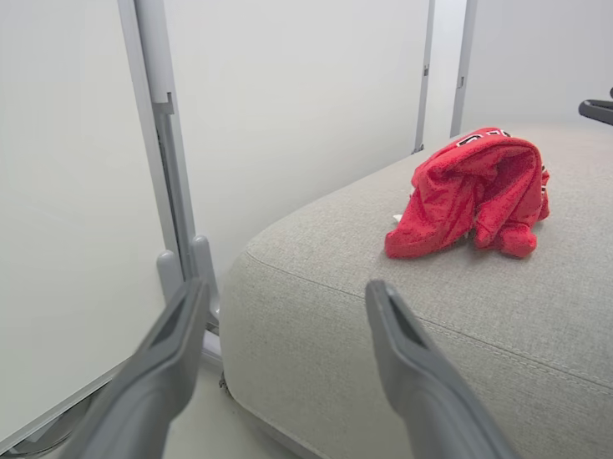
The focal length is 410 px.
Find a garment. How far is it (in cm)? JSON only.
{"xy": [478, 182], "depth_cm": 38.7}
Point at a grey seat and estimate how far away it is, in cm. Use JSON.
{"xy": [609, 336], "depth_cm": 30.5}
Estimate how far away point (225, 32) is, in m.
0.701
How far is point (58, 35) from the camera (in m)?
0.500
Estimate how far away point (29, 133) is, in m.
0.503
